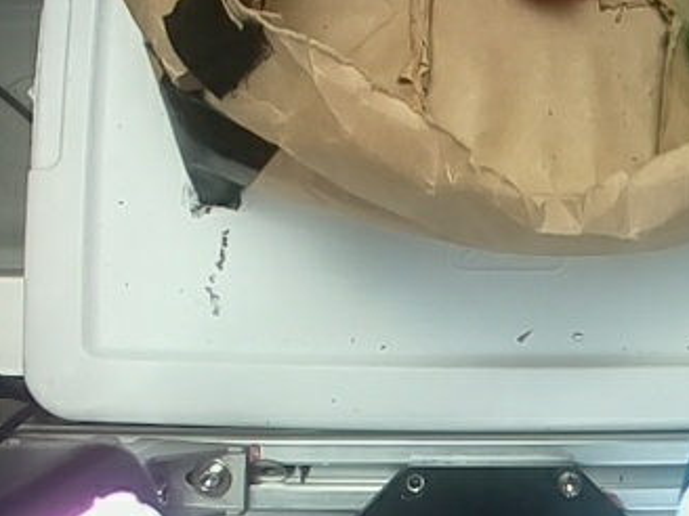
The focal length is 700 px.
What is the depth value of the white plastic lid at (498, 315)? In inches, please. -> Roughly 10.9 in from the viewpoint.
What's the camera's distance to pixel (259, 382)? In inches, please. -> Around 11.2 in.
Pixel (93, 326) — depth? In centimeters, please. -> Its depth is about 29.4 cm.
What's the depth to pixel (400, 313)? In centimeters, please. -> Its depth is about 28.1 cm.
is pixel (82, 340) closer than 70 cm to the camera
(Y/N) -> Y
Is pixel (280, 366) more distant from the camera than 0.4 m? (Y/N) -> N
